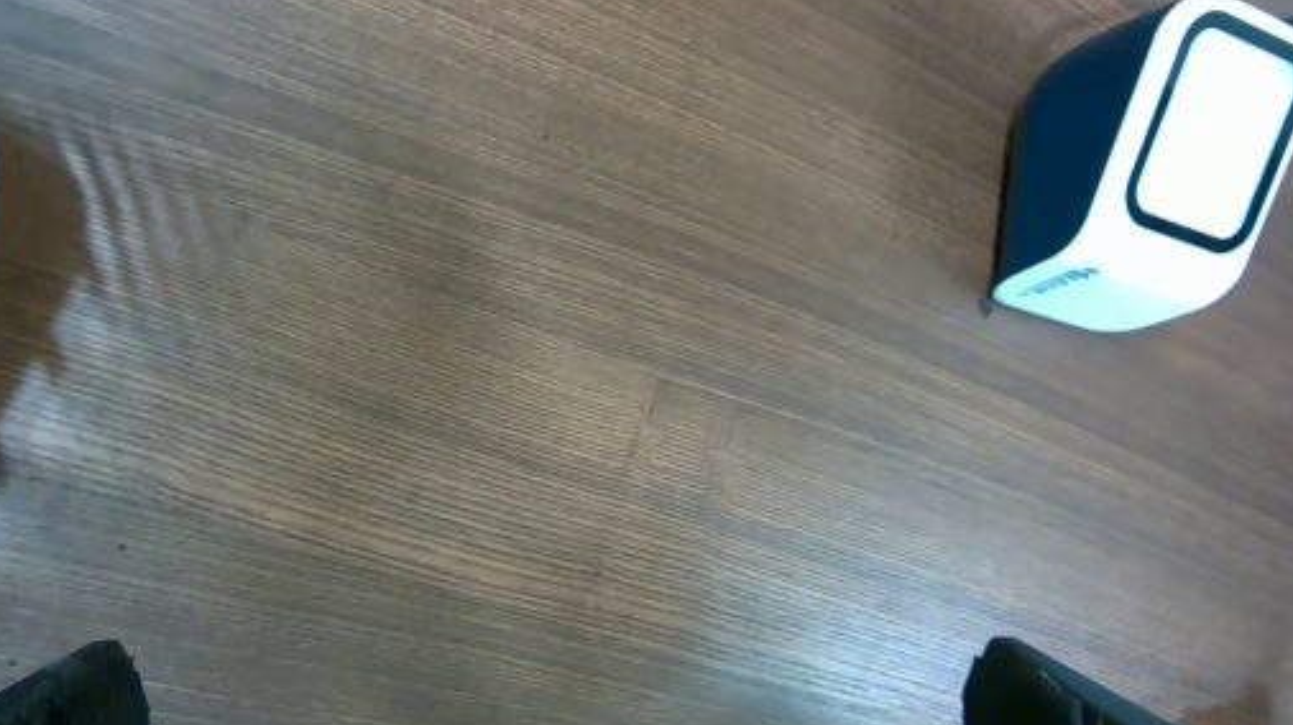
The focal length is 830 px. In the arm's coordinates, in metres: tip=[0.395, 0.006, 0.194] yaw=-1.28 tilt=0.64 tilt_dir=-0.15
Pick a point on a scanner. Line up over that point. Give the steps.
Scanner: pixel (1158, 162)
Spot straight below the gripper: (378, 552)
Gap right in the picture ≈ 0.295 m
Gap up in the picture ≈ 0.155 m
Picture right, in the arm's axes = (cos(yaw), sin(yaw)) = (cos(-1.28), sin(-1.28)) = (0.287, -0.958)
Picture up, in the arm's axes = (-sin(yaw), cos(yaw)) = (0.958, 0.287)
Move = gap right × picture right + gap up × picture up = 0.295 × (0.287, -0.958) + 0.155 × (0.958, 0.287) = (0.233, -0.238) m
Goal = tip + move = (0.395, 0.006) + (0.233, -0.238) = (0.628, -0.232) m
Distance to move = √(0.233² + (-0.238)²) = 0.333 m
Already lined up (within 0.02 m)? 0.333 ≥ 0.02, so no
